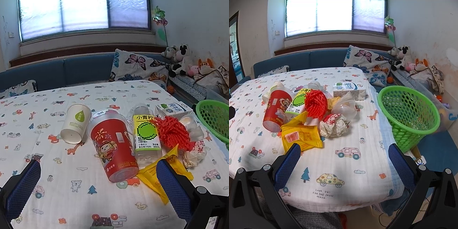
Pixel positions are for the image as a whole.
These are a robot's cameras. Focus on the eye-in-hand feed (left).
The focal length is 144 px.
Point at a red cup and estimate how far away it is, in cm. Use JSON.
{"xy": [113, 146], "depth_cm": 24.2}
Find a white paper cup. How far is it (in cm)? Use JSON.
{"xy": [76, 124], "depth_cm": 32.4}
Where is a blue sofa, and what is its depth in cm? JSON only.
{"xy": [63, 74], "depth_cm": 135.1}
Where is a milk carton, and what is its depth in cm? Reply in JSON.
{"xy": [173, 108], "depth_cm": 37.4}
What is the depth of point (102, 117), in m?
0.284
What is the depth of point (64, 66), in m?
1.326
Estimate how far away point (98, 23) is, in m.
1.785
